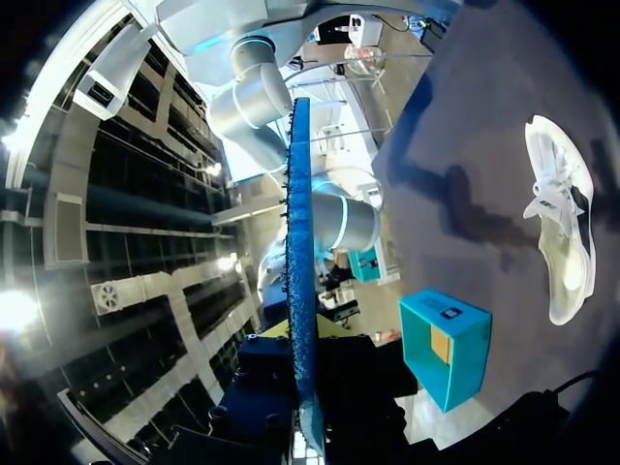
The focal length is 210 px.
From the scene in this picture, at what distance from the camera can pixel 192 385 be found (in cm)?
401.5

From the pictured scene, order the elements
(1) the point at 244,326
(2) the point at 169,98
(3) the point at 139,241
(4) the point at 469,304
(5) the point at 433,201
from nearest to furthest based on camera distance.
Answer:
(4) the point at 469,304
(5) the point at 433,201
(3) the point at 139,241
(2) the point at 169,98
(1) the point at 244,326

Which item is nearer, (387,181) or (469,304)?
(469,304)

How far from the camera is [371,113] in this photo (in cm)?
229.0

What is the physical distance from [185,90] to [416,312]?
835.2 centimetres

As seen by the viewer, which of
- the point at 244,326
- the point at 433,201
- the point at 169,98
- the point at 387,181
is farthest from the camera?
the point at 244,326

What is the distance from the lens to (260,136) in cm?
41.6

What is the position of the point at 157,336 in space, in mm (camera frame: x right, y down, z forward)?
(-3719, 2449, 3595)

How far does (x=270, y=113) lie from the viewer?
35.4cm

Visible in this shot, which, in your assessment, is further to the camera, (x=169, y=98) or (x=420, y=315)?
(x=169, y=98)

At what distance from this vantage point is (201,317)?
537.8cm

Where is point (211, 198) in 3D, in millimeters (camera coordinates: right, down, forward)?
(-3498, -1428, 6769)

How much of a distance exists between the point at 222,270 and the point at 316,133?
571.5cm

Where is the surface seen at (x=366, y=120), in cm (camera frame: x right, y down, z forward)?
(84.3, -168.3, 252.3)

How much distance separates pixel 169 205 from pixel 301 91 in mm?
4650

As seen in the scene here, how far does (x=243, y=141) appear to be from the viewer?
411 millimetres

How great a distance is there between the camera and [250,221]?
296.15 inches

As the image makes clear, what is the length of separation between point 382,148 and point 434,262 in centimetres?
53.9

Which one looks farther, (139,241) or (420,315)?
(139,241)

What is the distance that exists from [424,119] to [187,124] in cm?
769.0

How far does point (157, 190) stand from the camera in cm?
442.5

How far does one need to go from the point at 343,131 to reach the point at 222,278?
6.166 metres

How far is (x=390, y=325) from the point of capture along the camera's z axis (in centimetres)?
388.0
